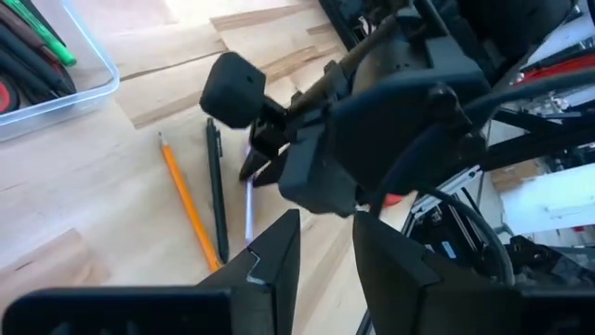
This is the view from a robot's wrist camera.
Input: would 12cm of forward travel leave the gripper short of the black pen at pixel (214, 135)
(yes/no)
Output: yes
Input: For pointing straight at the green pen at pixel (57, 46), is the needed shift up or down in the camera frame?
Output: up
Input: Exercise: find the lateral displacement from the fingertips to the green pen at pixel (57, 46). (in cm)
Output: 19.1cm to the left
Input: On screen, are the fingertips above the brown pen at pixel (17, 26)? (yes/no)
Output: no
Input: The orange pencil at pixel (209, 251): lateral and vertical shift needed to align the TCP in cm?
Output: 9.2cm to the left; 10.6cm down
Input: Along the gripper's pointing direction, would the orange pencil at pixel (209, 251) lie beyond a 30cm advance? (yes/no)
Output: no
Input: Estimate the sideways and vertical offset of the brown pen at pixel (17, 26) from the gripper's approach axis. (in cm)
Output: 20.8cm to the left; 7.9cm up
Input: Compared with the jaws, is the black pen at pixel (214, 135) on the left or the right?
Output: left
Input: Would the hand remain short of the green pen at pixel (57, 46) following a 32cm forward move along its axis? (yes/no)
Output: no
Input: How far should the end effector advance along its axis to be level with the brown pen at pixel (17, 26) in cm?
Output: 13.3cm
